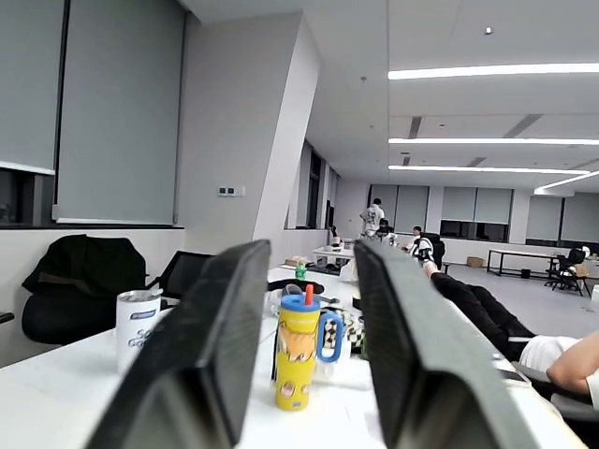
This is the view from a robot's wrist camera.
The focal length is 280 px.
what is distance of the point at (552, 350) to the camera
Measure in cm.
Its depth is about 109cm.
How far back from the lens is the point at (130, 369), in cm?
It's about 5cm away.
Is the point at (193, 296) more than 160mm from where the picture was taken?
nope
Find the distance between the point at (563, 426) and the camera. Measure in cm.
56cm from the camera.
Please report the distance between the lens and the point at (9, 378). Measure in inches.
22in.
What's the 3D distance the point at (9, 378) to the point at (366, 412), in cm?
roughly 73cm
